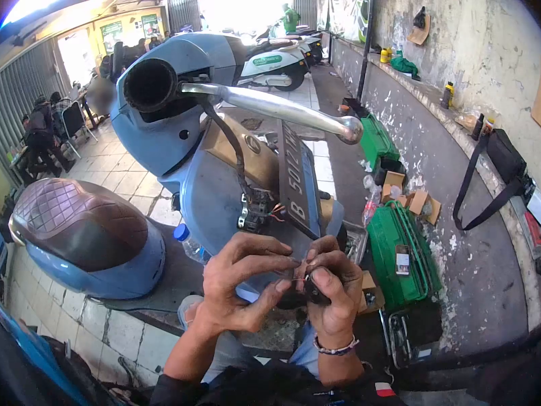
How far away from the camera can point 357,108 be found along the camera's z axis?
7.273ft

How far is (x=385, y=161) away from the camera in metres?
1.42

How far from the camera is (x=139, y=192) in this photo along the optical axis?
160.4 centimetres

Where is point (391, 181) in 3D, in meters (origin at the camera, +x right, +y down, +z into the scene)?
(0.899, -0.158, 1.357)

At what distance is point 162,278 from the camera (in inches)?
29.77

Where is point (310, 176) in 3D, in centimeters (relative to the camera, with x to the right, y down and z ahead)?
(9.0, -5.9, 46.0)

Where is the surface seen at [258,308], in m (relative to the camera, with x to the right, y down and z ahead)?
(-0.012, 0.113, 0.202)

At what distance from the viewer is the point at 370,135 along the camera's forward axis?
64.40 inches

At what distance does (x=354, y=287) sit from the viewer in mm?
229

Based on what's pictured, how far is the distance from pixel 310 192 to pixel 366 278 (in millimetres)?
833

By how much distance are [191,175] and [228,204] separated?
0.228 feet

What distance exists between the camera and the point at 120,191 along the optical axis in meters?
1.68

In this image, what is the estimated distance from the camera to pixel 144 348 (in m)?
0.81

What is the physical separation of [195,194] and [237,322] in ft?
0.58

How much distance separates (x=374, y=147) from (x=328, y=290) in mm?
1665

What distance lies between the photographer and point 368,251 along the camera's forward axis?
1186 millimetres

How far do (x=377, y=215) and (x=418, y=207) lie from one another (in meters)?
0.26
